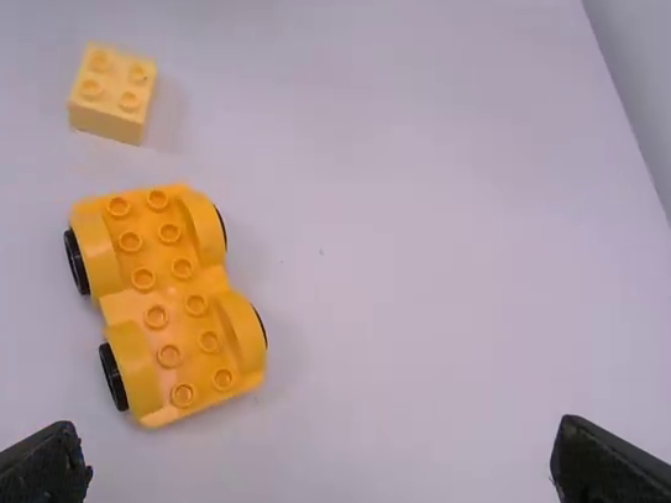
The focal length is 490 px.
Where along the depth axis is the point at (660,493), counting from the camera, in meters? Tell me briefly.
0.067 m or so.
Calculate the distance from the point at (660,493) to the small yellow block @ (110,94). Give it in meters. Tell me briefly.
0.231 m
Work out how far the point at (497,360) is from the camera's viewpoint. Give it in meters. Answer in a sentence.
That's 0.277 m.
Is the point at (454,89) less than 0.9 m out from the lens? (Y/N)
Y
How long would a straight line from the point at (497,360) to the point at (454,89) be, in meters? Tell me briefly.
Somewhere around 0.193 m.
